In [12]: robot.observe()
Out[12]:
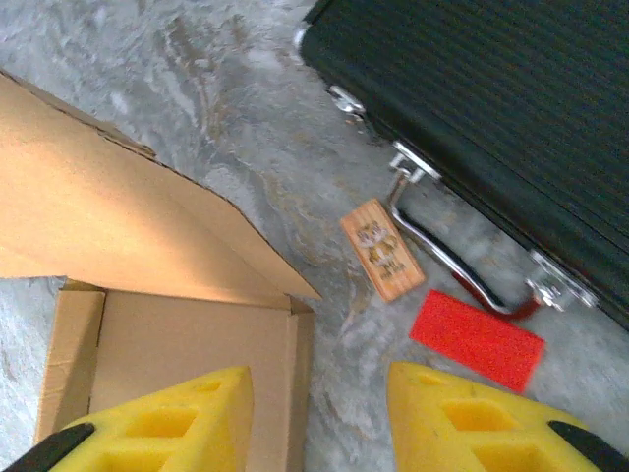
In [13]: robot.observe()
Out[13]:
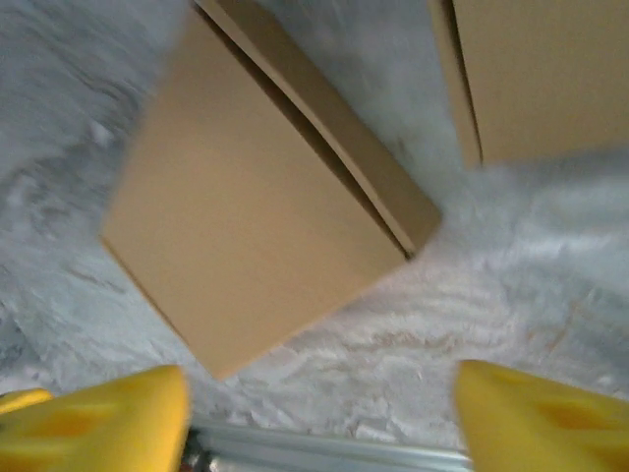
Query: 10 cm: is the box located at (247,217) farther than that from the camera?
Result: yes
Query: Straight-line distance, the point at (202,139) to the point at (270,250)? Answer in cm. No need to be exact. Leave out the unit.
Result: 6
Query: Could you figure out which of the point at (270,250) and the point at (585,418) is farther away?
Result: point at (270,250)
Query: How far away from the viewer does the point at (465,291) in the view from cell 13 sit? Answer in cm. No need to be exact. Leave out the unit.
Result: 19
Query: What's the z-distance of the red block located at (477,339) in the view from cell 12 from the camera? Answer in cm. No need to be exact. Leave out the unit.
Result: 19
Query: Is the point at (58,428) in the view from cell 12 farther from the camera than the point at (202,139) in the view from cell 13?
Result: yes
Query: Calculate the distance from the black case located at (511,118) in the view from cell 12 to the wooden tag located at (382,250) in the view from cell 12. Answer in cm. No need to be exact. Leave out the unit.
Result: 10
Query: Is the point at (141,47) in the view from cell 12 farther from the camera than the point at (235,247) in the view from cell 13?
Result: yes
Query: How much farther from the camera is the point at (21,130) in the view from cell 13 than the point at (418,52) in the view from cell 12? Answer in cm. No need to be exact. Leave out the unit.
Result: 17
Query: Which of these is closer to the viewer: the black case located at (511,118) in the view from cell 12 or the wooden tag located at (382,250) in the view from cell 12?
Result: black case
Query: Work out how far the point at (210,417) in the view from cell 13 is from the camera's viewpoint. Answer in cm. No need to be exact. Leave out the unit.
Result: 41
